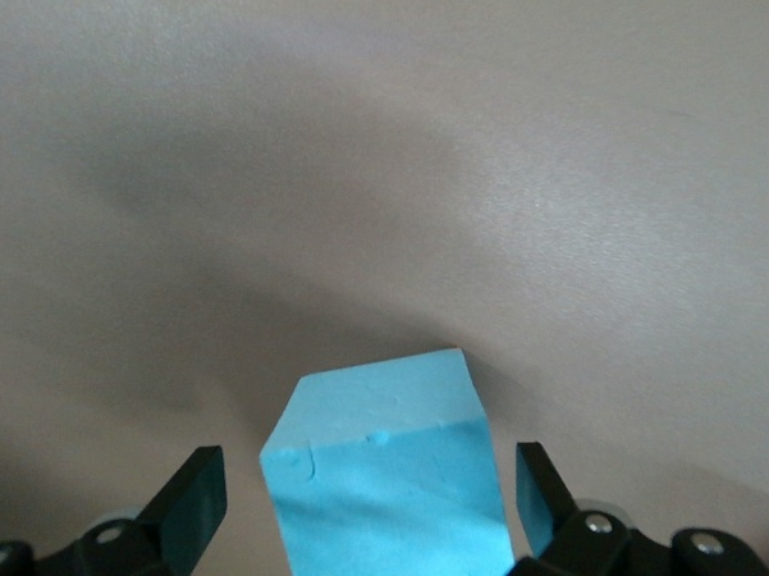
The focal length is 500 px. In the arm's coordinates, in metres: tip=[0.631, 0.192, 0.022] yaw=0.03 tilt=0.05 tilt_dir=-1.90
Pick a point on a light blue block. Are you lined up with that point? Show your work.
Light blue block: pixel (378, 455)
Going straight down, the gripper lands at: (372, 451)
Offset right in the image ≈ 0.005 m
Offset up in the image ≈ 0.018 m
Image right, in the arm's axes = (cos(yaw), sin(yaw)) = (cos(0.03), sin(0.03)) = (1.000, 0.030)
Image up, in the arm's axes = (-sin(yaw), cos(yaw)) = (-0.030, 1.000)
Move = offset right × image right + offset up × image up = 0.005 × (1.000, 0.030) + 0.018 × (-0.030, 1.000) = (0.004, 0.018) m
Target = tip + move = (0.631, 0.192) + (0.004, 0.018) = (0.635, 0.210) m
Length of the move = √(0.004² + 0.018²) = 0.018 m
Lined up (within 0.02 m)? 0.018 < 0.02, so yes
